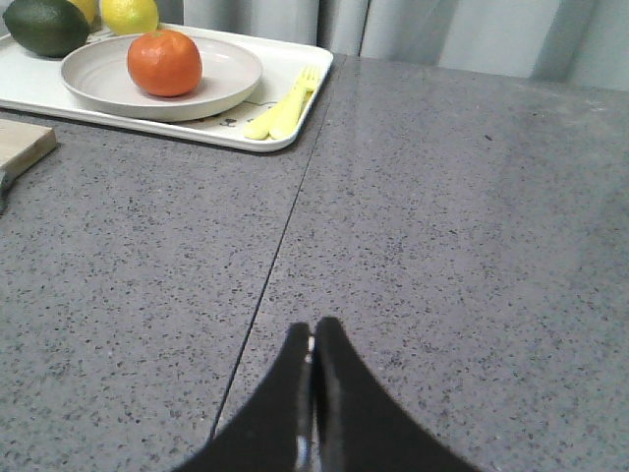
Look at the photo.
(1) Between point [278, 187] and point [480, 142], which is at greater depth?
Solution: point [480, 142]
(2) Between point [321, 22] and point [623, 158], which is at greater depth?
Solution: point [321, 22]
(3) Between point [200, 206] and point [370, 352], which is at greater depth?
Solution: point [200, 206]
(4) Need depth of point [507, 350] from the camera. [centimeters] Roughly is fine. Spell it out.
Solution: twenty-eight centimetres
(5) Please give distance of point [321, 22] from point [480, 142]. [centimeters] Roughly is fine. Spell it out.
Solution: thirty centimetres
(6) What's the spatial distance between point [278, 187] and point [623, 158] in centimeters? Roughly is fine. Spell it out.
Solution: thirty-five centimetres
